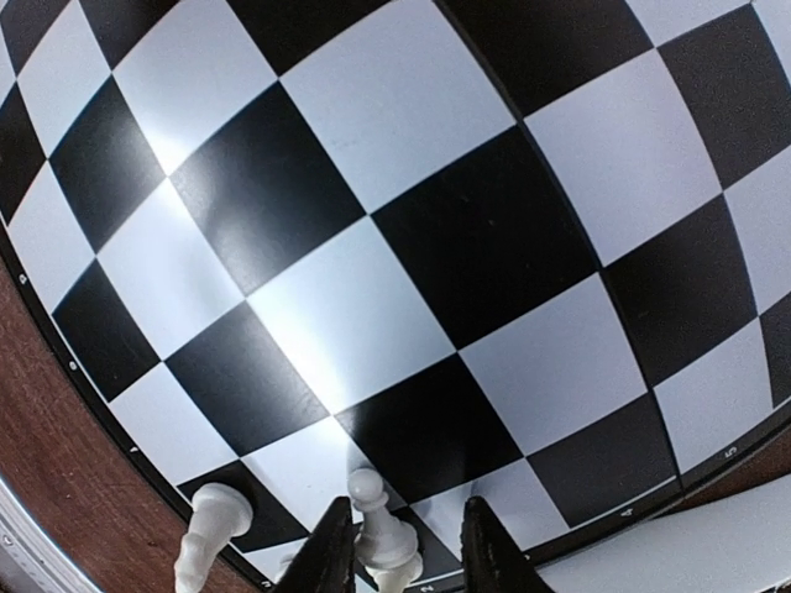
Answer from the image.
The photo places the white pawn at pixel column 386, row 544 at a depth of 8.9 cm.
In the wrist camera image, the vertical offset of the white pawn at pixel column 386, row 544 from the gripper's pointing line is 0.4 cm down.
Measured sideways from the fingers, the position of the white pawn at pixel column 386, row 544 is 0.5 cm to the left.
